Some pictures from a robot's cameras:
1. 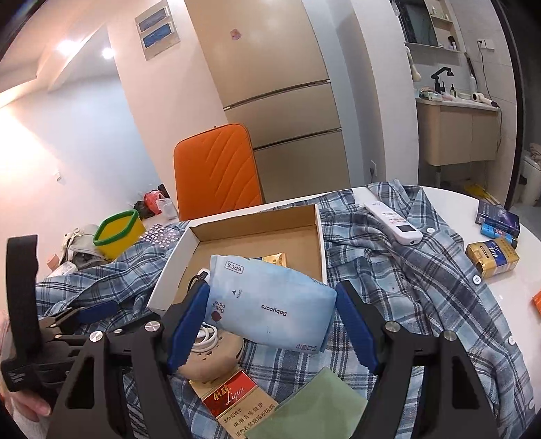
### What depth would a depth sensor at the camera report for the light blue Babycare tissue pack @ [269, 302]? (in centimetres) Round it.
Around 11 centimeters.

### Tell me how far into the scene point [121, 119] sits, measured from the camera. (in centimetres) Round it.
The camera is 242 centimeters from point [121, 119].

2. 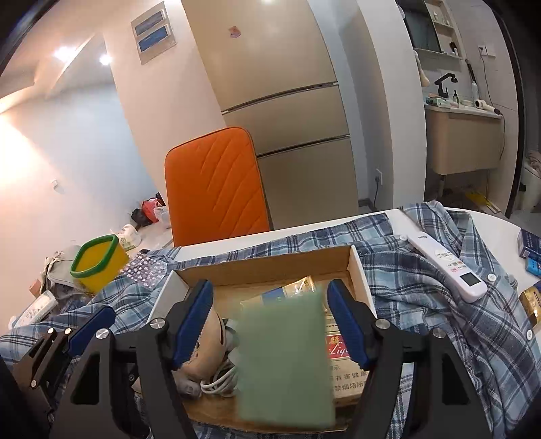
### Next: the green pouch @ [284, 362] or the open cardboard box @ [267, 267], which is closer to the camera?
The green pouch is nearer.

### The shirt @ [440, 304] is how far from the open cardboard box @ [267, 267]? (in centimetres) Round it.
21 centimeters or so.

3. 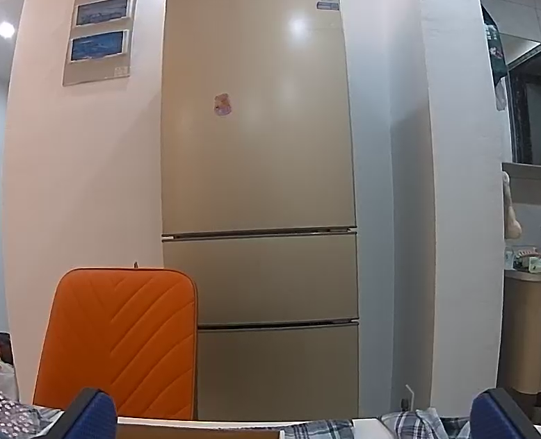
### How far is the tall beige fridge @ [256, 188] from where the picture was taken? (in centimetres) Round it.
About 113 centimeters.

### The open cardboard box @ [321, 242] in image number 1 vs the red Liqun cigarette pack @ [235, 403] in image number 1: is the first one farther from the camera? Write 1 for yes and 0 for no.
1

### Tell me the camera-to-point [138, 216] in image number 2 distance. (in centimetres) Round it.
Its depth is about 256 centimeters.

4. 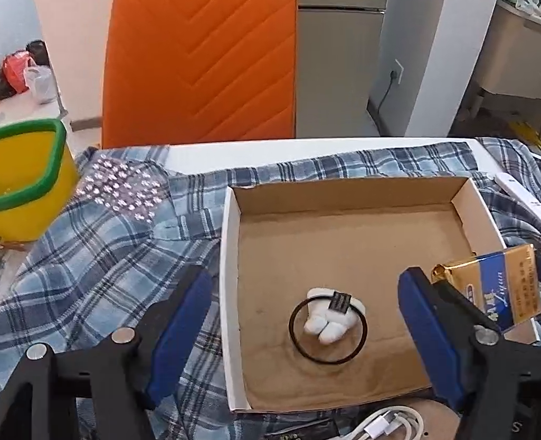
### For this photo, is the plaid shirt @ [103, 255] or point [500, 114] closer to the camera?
The plaid shirt @ [103, 255] is closer to the camera.

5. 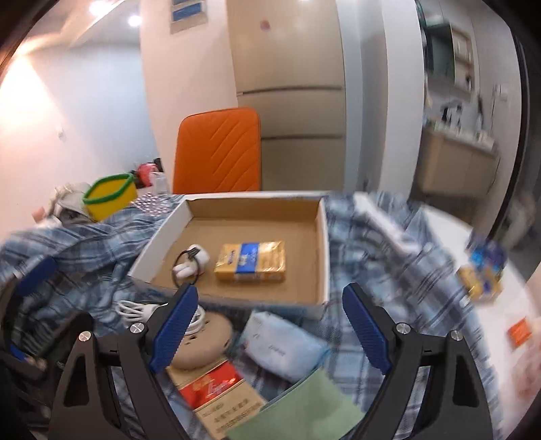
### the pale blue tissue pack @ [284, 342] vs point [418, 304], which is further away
Looks like point [418, 304].

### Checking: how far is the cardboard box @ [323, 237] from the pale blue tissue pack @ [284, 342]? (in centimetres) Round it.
About 14 centimeters.

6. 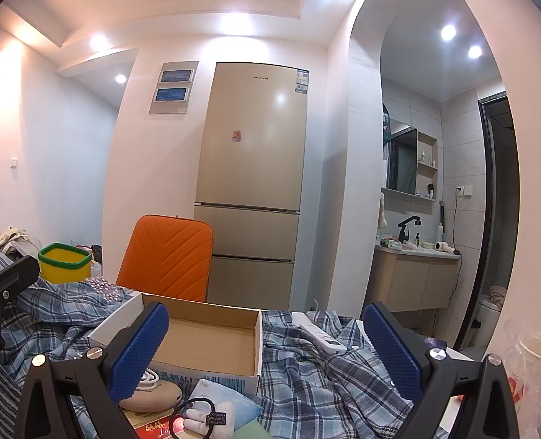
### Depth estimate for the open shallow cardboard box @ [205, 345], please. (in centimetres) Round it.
Estimated at 34 centimeters.

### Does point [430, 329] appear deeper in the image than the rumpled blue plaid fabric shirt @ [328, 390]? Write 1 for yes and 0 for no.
1

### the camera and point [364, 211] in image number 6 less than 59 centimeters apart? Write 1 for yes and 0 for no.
0

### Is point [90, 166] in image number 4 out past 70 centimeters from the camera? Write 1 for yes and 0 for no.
0

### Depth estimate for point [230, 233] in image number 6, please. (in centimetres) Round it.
About 114 centimeters.

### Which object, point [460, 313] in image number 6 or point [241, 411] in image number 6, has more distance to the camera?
Point [460, 313] in image number 6 is the more distant one.

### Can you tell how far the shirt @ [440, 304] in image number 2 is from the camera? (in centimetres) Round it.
Maybe 15 centimeters.

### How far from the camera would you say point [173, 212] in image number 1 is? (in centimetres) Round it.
Looks like 239 centimeters.

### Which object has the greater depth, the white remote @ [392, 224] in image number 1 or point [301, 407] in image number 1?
Farther: the white remote @ [392, 224] in image number 1

